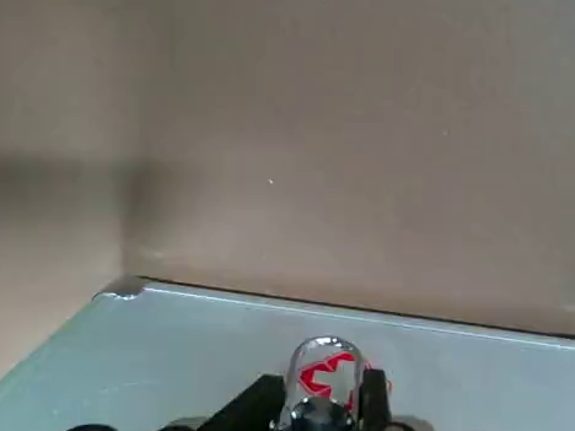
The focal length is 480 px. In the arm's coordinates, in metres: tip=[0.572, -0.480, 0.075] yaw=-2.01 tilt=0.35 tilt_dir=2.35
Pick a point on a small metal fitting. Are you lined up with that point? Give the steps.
Small metal fitting: at (318, 424)
Spot straight below the gripper: (320, 394)
Gap right in the image ≈ 0.004 m
Gap up in the image ≈ 0.011 m (measured parallel to the ground, though from here the point appears below the landing spot)
Image right, in the arm's axes = (cos(yaw), sin(yaw)) = (cos(-2.01), sin(-2.01)) = (-0.425, -0.905)
Image up, in the arm's axes = (-sin(yaw), cos(yaw)) = (0.905, -0.425)
Move = gap right * image right + gap up * image up = 0.004 * (-0.425, -0.905) + 0.011 * (0.905, -0.425) = (0.008, -0.008) m
Target = tip + move = (0.572, -0.480) + (0.008, -0.008) = (0.580, -0.488) m
Distance to move = sqrt(0.008^2 + (-0.008)^2) = 0.011 m
Lined up (within 0.02 m)? 0.011 < 0.02, so yes
